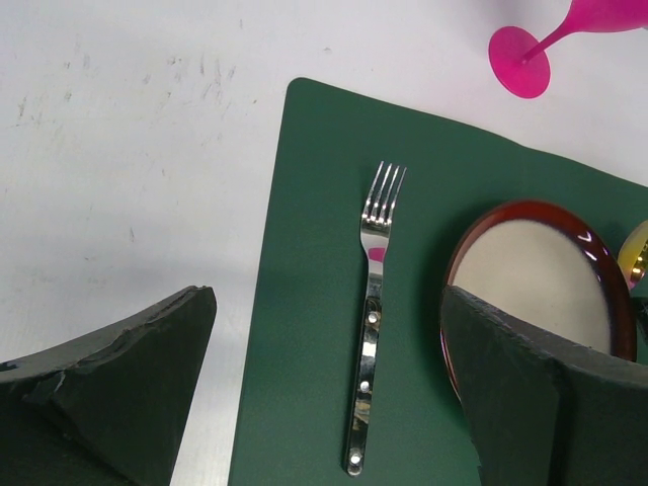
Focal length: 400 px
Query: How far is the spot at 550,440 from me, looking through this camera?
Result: The spot at 550,440 appears at a camera distance of 8 centimeters.
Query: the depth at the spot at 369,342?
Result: The spot at 369,342 appears at a camera distance of 27 centimeters.
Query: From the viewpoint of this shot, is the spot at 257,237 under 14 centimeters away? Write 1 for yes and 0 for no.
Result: 0
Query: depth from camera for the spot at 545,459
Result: The spot at 545,459 sits 8 centimeters from the camera.
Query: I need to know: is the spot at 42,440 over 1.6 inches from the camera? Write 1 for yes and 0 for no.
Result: 1
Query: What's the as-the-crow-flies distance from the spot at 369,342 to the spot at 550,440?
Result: Going straight from the spot at 369,342 to the spot at 550,440 covers 20 centimeters.
